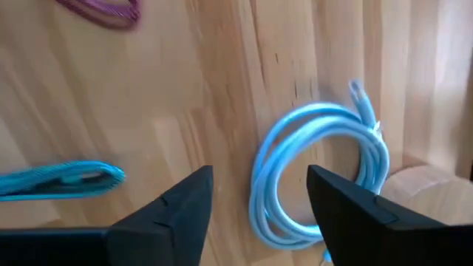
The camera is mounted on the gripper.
Question: aligned with the light blue coil at column 334, row 121 within 3 cm? Answer in JSON.
Answer: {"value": false}

Question: What's the approach distance from the fingertips to the light blue coil at column 334, row 121 (centimeters)? Answer in JSON.
Answer: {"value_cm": 8.9}

